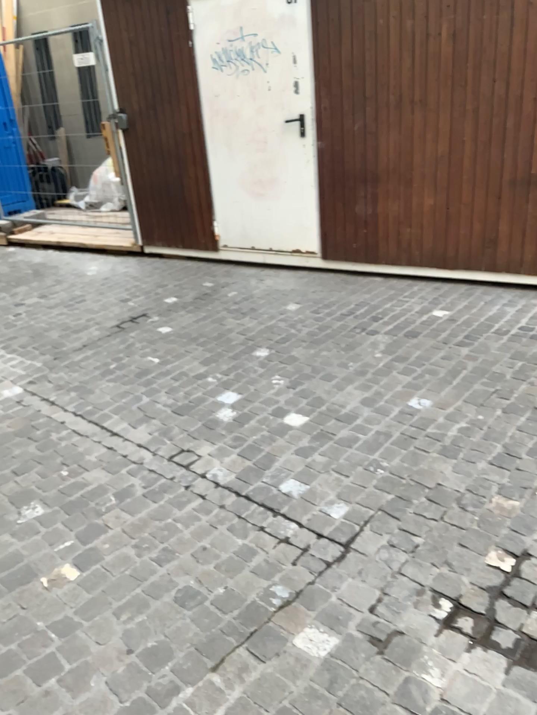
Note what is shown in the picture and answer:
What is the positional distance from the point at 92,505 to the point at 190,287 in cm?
276

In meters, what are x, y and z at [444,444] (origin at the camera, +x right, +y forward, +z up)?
(0.79, 2.65, -0.42)

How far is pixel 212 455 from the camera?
8.94 ft

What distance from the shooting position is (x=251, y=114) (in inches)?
187

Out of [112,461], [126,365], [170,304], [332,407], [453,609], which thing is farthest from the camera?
[170,304]

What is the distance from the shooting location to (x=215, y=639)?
1.77 metres

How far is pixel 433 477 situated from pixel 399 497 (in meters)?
0.19

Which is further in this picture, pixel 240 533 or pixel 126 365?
pixel 126 365

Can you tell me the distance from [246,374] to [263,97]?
243 cm

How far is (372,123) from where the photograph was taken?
4.31 meters

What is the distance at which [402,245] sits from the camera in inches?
181

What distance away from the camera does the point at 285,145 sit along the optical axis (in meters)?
4.72

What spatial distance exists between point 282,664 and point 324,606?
0.25 m

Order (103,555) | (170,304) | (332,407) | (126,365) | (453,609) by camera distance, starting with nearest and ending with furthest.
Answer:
(453,609)
(103,555)
(332,407)
(126,365)
(170,304)

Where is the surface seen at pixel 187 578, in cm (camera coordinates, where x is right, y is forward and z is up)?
(-27, 201, -77)

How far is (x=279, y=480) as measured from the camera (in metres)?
2.51

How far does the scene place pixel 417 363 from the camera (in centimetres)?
339

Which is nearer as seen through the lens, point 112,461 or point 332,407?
point 112,461

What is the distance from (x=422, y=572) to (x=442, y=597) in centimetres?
11

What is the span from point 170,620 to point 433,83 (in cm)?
368

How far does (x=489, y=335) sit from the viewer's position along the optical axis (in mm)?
3654

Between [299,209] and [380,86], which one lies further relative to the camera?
[299,209]

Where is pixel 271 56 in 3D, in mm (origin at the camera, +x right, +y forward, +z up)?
(30, 4477, 2204)
